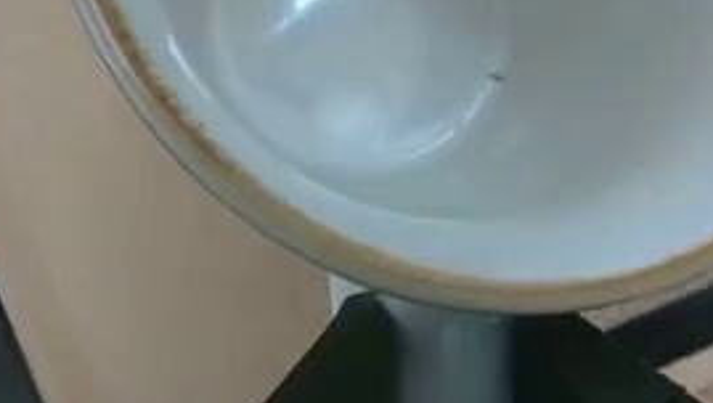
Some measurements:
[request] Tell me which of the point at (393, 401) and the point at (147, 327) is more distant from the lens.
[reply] the point at (147, 327)
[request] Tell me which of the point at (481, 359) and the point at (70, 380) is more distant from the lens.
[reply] the point at (70, 380)
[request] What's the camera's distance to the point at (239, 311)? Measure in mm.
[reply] ~212 mm
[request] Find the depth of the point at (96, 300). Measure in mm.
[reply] ~217 mm
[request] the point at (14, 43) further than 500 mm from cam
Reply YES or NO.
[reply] NO
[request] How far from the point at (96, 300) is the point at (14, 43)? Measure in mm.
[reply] ~70 mm
